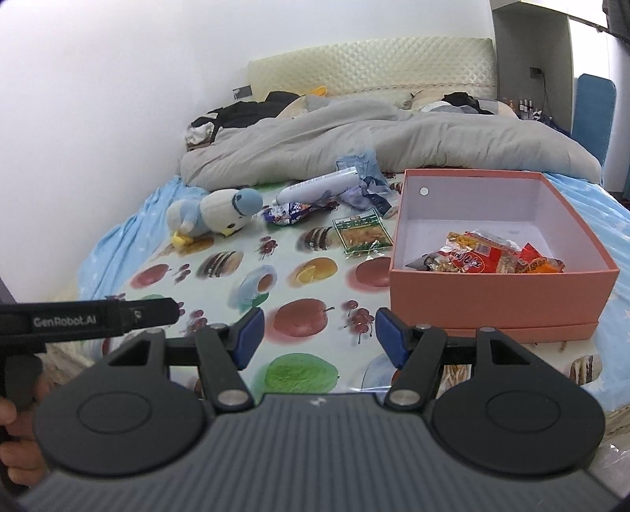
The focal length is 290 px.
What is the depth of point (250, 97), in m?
2.064
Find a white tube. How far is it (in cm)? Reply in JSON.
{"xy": [327, 185], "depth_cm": 72.3}
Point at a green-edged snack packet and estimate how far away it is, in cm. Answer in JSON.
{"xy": [362, 233], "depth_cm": 60.6}
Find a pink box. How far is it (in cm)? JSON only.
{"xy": [519, 206], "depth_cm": 51.9}
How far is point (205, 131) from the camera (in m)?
1.892
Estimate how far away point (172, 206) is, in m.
0.669
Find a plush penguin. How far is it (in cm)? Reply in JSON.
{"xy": [226, 210], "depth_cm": 65.0}
